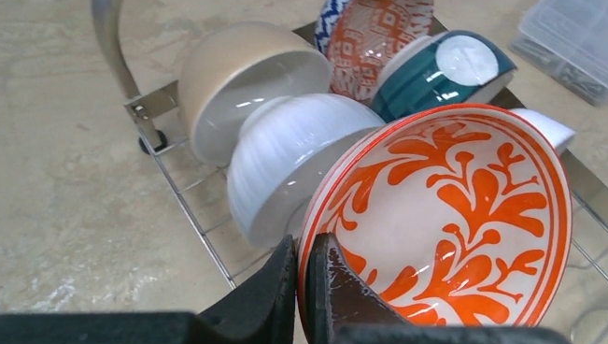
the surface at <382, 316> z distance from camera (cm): 7.6
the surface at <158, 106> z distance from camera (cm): 32.0
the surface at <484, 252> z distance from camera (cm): 17.0
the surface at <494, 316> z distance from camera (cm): 16.2
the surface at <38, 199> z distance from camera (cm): 34.2
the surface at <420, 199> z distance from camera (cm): 16.7
